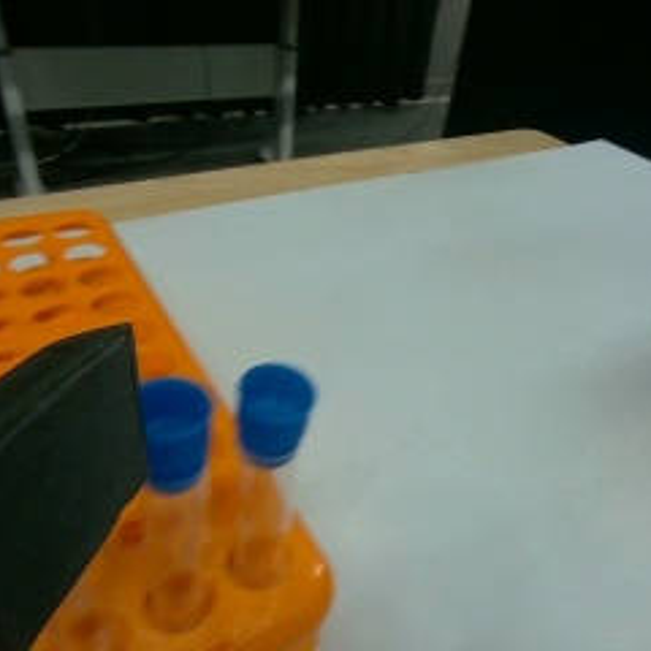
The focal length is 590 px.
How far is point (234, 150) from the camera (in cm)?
206.0
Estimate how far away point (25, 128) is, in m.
1.482
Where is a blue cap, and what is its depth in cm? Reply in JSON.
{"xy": [275, 389], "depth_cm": 12.4}
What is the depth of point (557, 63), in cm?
126.0
